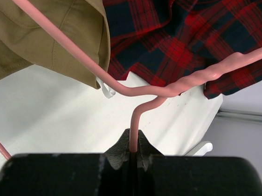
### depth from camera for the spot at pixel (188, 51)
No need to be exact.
388mm

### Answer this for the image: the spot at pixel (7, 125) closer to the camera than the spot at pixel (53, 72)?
yes

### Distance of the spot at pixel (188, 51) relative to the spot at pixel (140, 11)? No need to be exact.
177mm

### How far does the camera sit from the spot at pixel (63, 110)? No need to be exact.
241mm

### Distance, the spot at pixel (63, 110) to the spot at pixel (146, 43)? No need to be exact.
151mm

